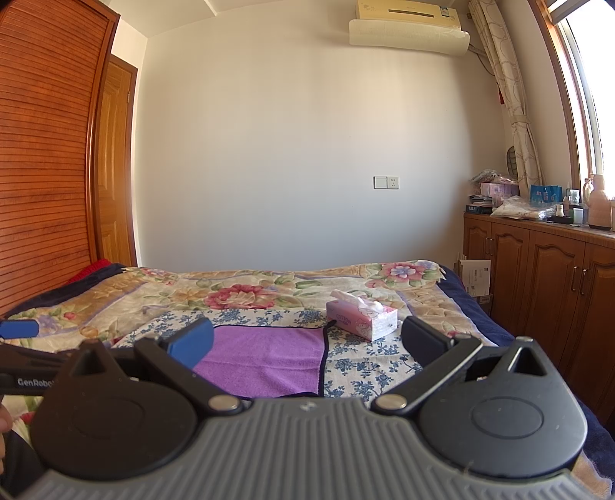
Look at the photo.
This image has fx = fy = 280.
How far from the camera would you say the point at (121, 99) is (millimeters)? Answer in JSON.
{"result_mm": 1650}
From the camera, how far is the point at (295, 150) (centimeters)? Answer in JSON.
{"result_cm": 185.9}
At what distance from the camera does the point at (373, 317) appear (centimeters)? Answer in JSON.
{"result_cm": 58.7}
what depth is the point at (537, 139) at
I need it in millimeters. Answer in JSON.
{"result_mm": 1250}
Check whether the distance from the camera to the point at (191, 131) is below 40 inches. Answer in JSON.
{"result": false}
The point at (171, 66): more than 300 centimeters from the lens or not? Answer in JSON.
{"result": false}
